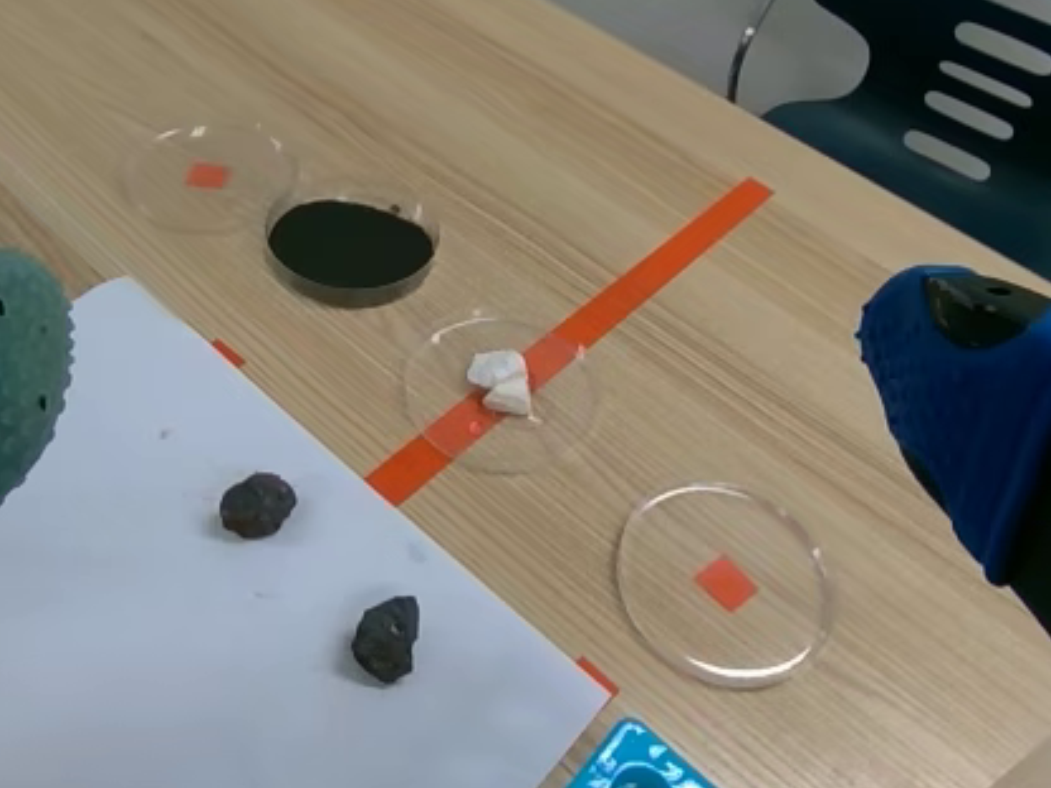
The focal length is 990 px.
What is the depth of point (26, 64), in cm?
56.4
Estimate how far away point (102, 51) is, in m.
0.58
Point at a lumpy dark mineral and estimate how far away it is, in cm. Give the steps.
Pixel: (256, 503)
Edge pixels: (221, 505), (294, 505)
Size in the image = 294 - 221 = 73 px
Physical size ~ 2.7 cm
Depth = focal length * physical size / size in the image = 990 * 2.7 / 73 = 36.6 cm
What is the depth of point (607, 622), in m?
0.38
